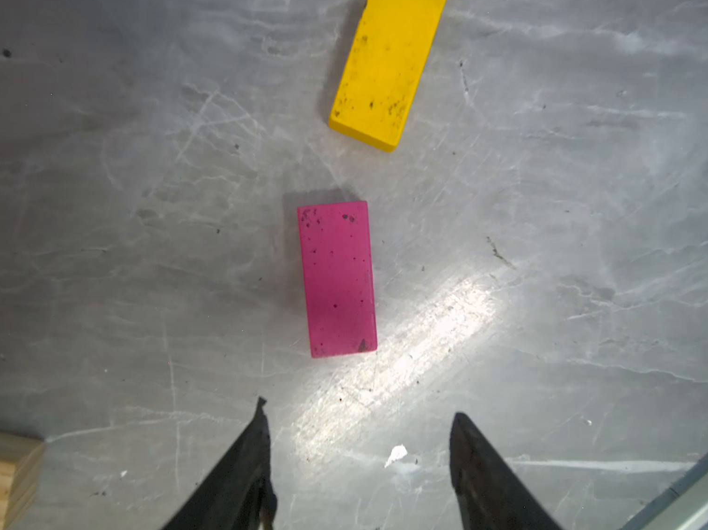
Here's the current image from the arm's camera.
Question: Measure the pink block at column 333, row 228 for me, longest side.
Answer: 60 mm.

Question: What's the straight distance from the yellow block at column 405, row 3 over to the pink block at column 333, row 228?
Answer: 87 mm.

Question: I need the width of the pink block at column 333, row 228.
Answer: 28 mm.

